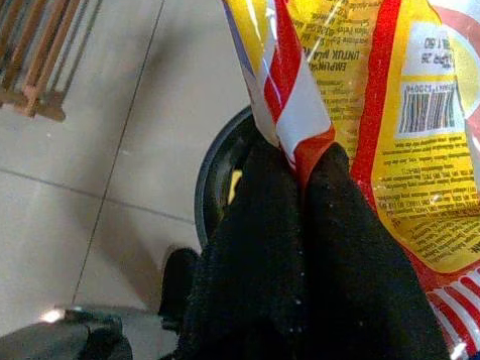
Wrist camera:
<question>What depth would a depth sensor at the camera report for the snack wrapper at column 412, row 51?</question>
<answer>Measured from the camera, the snack wrapper at column 412, row 51 is 0.125 meters away.</answer>
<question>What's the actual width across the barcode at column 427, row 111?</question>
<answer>To grasp the barcode at column 427, row 111, the gripper must open about 0.012 meters.</answer>
